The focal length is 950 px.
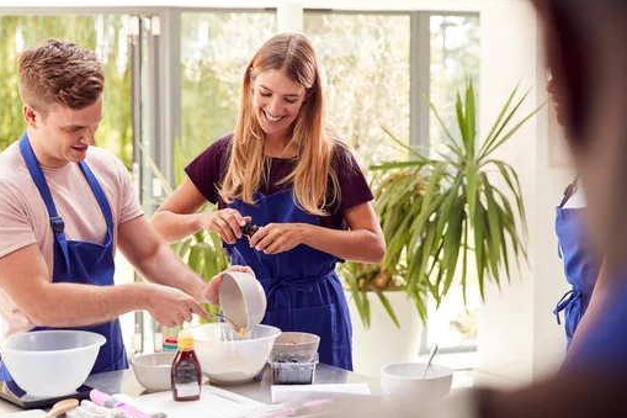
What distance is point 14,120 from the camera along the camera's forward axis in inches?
231

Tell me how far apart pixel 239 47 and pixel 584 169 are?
5.65 metres

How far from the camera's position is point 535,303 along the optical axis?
5224 mm

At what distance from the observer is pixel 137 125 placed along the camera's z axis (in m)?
5.79

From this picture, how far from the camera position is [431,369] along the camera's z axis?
2.23 m

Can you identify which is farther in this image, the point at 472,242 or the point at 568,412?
the point at 472,242

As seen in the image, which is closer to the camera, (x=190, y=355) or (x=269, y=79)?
(x=190, y=355)

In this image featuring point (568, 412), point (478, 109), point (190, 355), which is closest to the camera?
point (568, 412)

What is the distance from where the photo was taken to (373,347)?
5370 mm

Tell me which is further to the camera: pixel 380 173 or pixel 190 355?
pixel 380 173

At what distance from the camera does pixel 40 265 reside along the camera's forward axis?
225 cm

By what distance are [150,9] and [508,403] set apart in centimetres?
572

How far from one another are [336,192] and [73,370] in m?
1.10

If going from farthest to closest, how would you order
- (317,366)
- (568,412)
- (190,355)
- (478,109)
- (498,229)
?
(478,109), (498,229), (317,366), (190,355), (568,412)

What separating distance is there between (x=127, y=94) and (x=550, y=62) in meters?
5.69

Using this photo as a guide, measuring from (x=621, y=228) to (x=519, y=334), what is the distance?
508 cm

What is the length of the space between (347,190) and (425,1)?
3.14m

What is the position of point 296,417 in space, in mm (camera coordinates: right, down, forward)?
(-5, 65, 297)

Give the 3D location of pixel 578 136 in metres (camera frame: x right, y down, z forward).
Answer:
(0.08, -0.02, 0.27)

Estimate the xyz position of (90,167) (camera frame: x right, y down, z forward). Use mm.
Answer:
(-616, -116, 2607)

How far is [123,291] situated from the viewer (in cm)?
230

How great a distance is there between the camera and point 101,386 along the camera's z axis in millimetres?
2282

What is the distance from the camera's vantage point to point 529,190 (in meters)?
5.18
